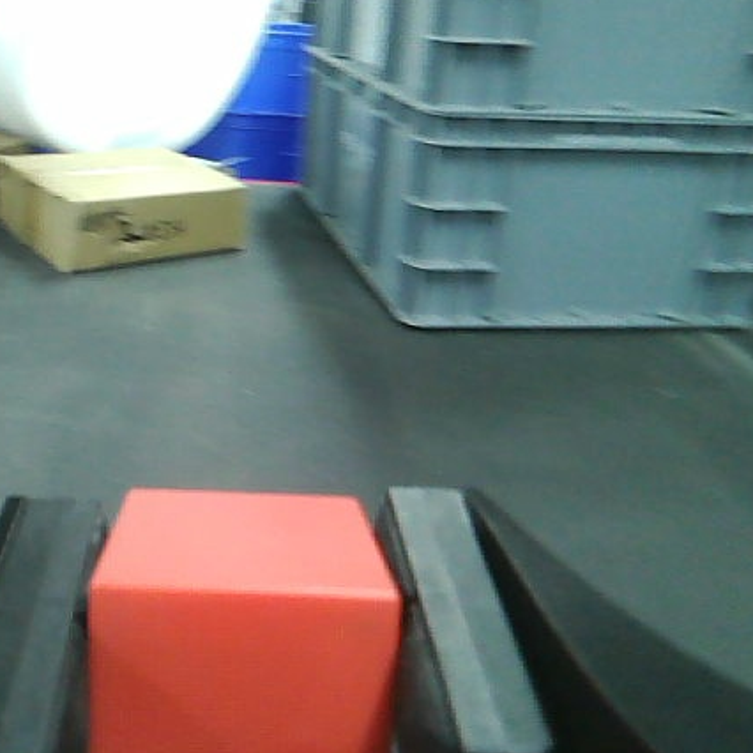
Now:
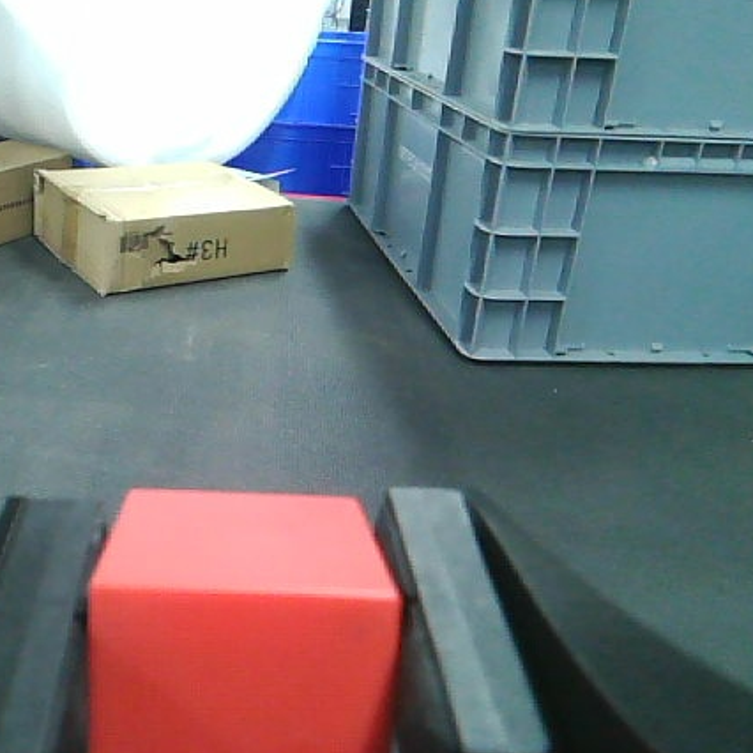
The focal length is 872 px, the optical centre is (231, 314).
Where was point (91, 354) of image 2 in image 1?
[55, 326]
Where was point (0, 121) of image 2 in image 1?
out of view
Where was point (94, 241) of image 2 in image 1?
[54, 222]
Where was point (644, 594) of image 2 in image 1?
[558, 519]
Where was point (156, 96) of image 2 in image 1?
[111, 85]
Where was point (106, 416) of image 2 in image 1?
[73, 380]
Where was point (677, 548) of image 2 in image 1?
[589, 481]
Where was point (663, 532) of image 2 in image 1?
[577, 468]
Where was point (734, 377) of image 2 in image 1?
[647, 337]
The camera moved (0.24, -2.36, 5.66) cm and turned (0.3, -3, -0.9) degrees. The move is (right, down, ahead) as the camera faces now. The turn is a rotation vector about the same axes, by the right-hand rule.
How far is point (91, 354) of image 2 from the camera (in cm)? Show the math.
Same point in image 1: (55, 326)
Lens distortion: small
With the camera's turn undone = (55, 326) rotated by (-0.3, 3, 0.9) degrees = (102, 328)
Parallax in y = 328 - 354 = -26 px
Pixels from centre = 328 - 314 = 14 px
Depth = (focal length × move down - pixels from centre × move ahead) / parallax = (872 × (-2.36) - 14 × 5.66) / (-26) = (-2057.92 - 79.24) / (-26) = -2137.16 / (-26) = 82.2 cm
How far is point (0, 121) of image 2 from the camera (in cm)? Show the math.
Same point in image 1: out of view, so can't triangulate
Depth by eye ≈ 121.1 cm
